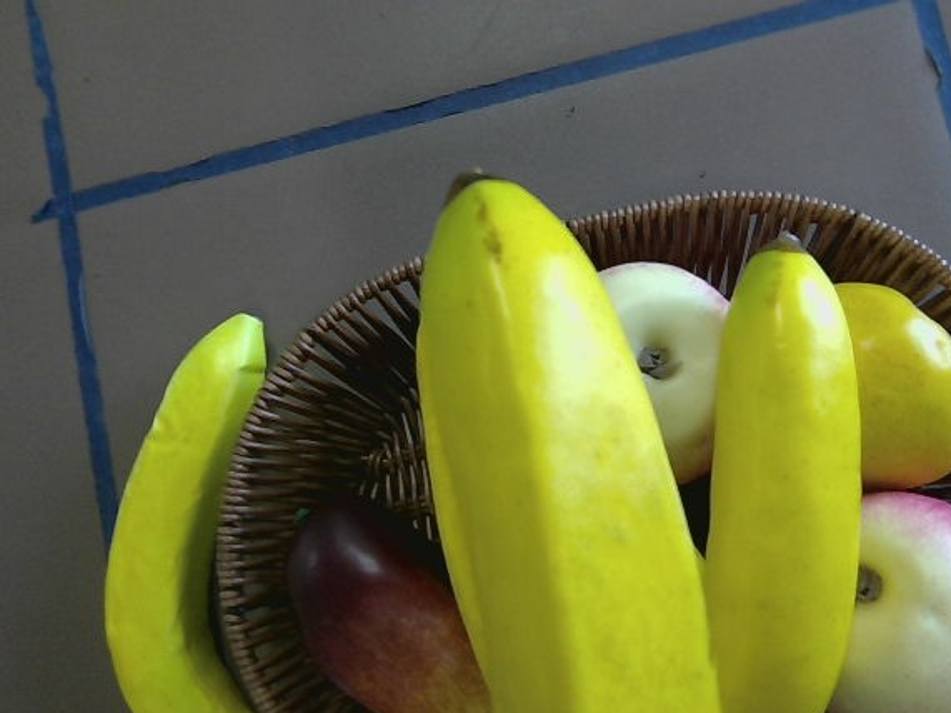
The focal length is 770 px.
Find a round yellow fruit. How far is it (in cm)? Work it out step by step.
Location: (923, 403)
Endpoints: (905, 295), (930, 479)
Span in pixels = sqrt((930 - 905)**2 + (479 - 295)**2) = 186 px
Actual span ~ 6.2 cm
Depth = focal length * actual span / span in pixels = 770 * 6.2 / 186 = 25.7 cm
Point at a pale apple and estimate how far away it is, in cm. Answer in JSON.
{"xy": [945, 648], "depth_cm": 22.6}
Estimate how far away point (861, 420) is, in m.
0.246
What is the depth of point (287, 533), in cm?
31.6
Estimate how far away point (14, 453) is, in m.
0.360
